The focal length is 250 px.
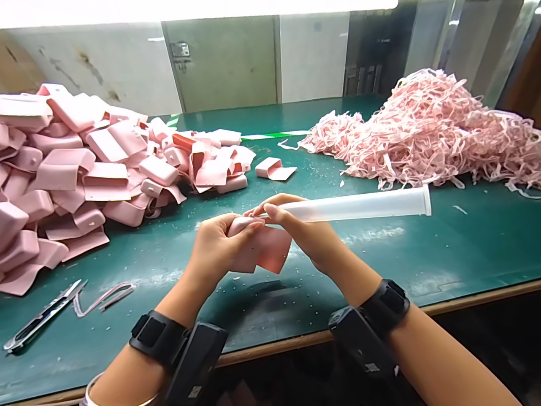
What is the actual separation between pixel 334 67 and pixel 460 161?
1.505 metres

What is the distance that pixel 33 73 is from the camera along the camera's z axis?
3.977ft

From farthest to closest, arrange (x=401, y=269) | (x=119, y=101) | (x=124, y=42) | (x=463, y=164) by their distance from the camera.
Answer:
(x=119, y=101)
(x=124, y=42)
(x=463, y=164)
(x=401, y=269)

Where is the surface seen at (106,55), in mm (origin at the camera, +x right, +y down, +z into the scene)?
(-928, -837, 1410)

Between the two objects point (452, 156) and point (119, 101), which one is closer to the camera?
point (452, 156)

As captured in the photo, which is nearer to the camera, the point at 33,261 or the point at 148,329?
the point at 148,329

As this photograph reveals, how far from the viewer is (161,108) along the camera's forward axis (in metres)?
1.649

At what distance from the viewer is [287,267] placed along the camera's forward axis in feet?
1.237

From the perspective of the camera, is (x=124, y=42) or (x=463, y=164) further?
(x=124, y=42)

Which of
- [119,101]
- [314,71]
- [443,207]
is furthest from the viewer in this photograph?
[314,71]

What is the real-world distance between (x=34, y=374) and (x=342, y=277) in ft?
1.145

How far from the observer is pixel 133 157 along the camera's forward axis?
0.519 metres

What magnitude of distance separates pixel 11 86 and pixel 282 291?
141.9 centimetres

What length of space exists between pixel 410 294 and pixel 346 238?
5.02 inches

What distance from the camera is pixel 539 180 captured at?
496 millimetres

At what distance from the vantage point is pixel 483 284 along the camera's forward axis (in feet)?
1.067

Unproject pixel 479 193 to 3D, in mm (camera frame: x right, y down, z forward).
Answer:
(422, -18, 504)

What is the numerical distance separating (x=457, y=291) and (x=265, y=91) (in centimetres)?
188.4

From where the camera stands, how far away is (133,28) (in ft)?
4.500

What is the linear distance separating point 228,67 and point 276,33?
38.8cm

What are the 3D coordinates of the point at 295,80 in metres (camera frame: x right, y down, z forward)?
(0.178, -0.867, 1.762)

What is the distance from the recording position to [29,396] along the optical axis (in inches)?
9.85

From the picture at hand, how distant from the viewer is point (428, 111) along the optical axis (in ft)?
1.989
